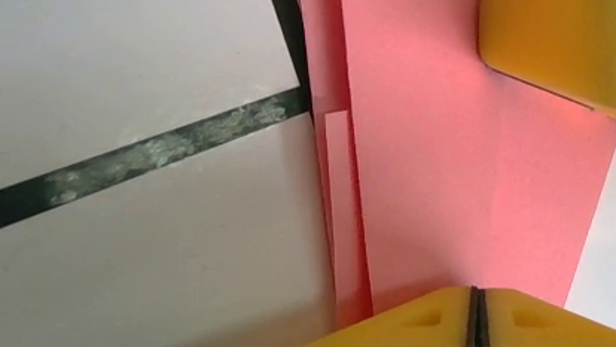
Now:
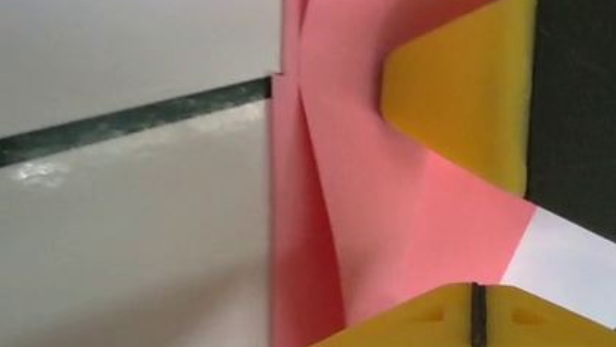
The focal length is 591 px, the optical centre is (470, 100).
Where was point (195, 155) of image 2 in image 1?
[86, 252]
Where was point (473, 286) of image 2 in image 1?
on the gripper
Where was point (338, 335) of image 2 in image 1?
on the gripper
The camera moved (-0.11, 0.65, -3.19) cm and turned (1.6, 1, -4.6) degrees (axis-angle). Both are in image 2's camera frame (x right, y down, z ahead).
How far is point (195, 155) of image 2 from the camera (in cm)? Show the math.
Match in image 1: (86, 252)
Lens distortion: small
Corrected for the turn = (86, 252) rotated by (-1.6, -1, 4.6) degrees = (57, 239)
Parallax in x = 57 - 195 = -138 px
Pixels from centre = 57 - 470 = -413 px
Depth = (focal length × move right - pixels from centre × move ahead) / parallax = (591 × (-0.11) - (-413) × (-3.19)) / (-138) = (-65.01 - 1317.47) / (-138) = -1382.48 / (-138) = 10.0 cm
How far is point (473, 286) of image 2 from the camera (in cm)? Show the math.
Match in image 1: it moves with the camera, so can't triangulate
Estimated depth ≈ 8.9 cm
